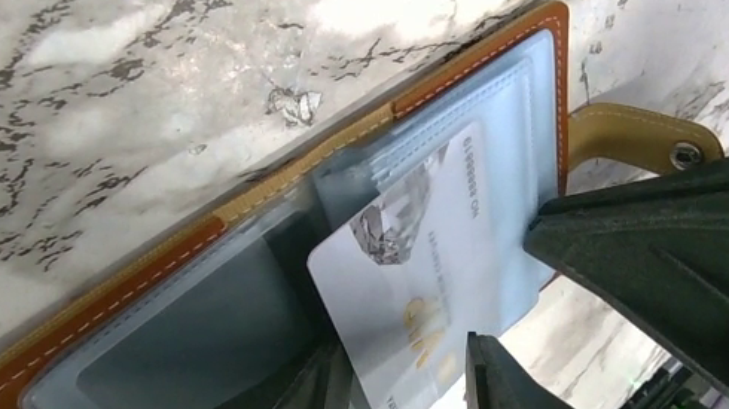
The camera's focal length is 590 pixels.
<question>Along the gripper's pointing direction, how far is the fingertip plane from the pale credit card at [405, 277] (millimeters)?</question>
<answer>10 mm</answer>
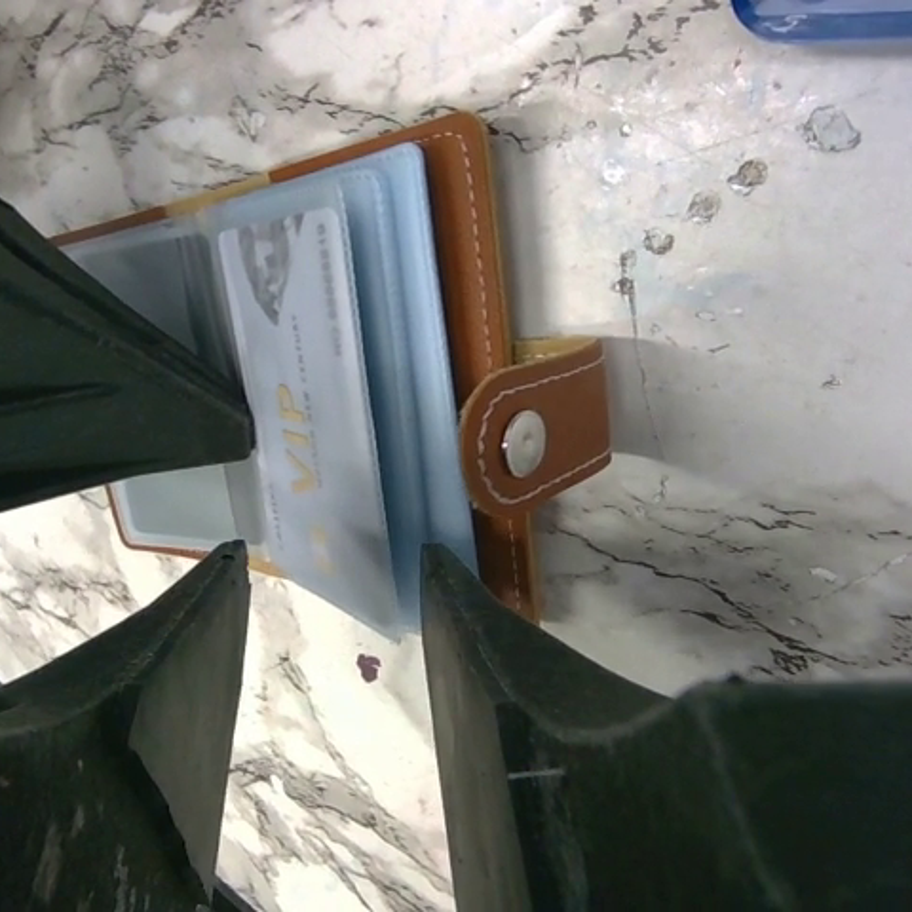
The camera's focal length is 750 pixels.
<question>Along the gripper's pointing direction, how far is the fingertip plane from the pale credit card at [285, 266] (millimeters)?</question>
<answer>49 mm</answer>
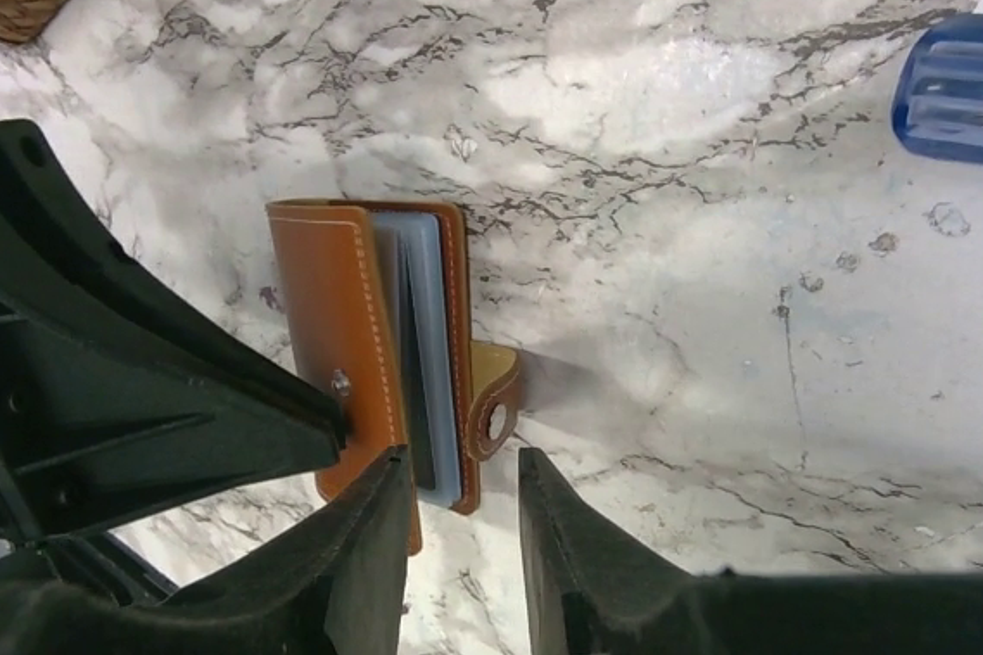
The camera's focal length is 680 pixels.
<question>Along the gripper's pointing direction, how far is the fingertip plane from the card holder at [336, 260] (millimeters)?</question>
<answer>67 mm</answer>
